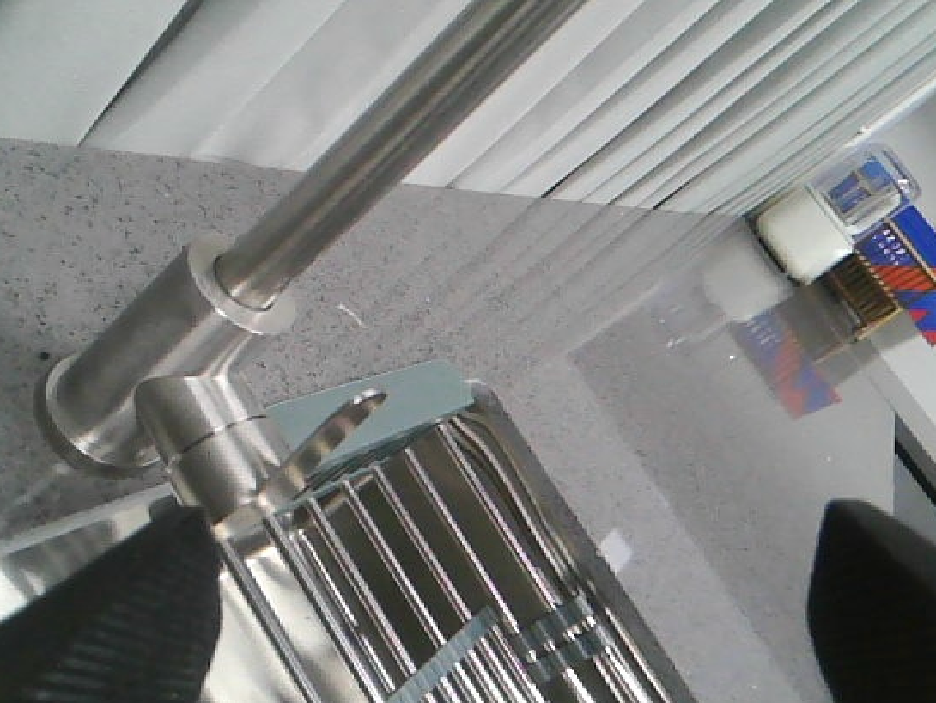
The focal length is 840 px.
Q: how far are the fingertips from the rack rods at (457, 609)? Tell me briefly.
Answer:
About 0.367 metres straight-line.
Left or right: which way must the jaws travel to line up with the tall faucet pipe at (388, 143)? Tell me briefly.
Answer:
Pretty sure it's left.
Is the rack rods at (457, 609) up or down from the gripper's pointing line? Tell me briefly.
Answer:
Go down.
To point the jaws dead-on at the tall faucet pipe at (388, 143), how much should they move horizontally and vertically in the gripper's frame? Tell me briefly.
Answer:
It's 0.037 metres left and 0.034 metres up.
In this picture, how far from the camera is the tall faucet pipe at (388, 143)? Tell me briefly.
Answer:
The depth is 0.260 metres.
